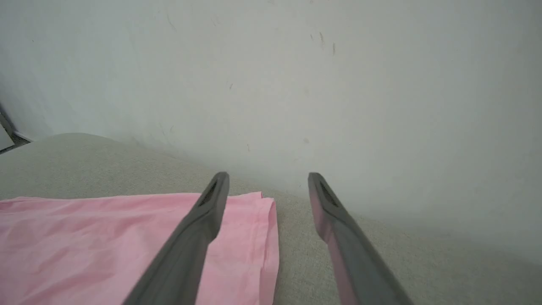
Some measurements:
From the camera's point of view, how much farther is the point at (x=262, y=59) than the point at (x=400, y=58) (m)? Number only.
0.073

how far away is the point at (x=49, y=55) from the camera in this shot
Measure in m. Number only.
0.572

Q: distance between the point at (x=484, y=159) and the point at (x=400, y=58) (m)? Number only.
0.182

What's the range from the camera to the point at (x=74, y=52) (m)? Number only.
0.519

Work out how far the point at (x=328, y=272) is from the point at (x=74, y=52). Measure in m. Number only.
0.751

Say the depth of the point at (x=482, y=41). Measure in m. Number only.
0.216

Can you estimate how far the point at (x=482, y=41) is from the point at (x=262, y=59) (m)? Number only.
0.272

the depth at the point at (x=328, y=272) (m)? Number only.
0.227

